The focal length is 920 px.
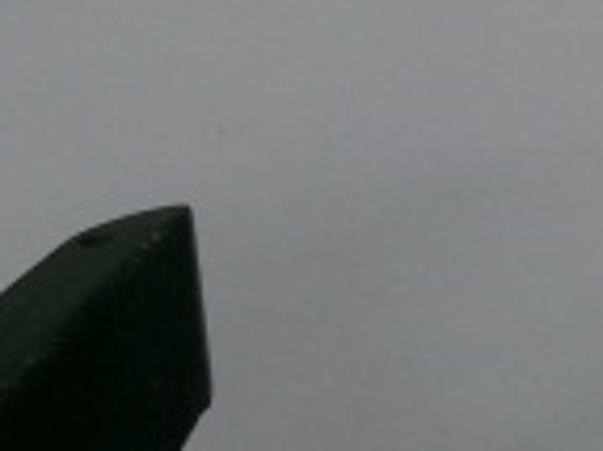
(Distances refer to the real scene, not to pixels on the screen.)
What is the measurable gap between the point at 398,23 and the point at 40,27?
87 mm

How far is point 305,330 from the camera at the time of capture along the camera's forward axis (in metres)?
0.177

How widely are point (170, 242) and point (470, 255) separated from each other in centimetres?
10.3

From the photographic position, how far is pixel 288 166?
20.5 cm

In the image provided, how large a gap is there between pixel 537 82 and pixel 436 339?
0.262 ft

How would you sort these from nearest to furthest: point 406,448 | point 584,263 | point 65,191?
point 406,448, point 584,263, point 65,191

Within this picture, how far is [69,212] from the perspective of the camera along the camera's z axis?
200 mm

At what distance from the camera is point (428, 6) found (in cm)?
24.0

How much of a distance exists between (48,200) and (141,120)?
28 millimetres

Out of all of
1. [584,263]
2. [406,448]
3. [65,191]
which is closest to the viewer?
[406,448]

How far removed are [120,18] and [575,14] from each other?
117 mm

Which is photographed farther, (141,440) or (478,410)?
(478,410)

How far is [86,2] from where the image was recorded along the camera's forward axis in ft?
0.808

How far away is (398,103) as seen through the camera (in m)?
0.217

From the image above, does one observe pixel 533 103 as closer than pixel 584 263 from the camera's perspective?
No

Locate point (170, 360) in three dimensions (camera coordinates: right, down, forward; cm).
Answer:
(-1.2, 1.3, 9.4)

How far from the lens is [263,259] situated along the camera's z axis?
0.189 metres

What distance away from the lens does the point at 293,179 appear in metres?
0.202

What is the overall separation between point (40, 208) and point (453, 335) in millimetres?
88

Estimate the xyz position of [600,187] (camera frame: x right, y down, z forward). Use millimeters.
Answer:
(66, -8, 195)

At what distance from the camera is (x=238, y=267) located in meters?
0.188

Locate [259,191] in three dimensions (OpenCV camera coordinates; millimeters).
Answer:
(-8, -7, 201)
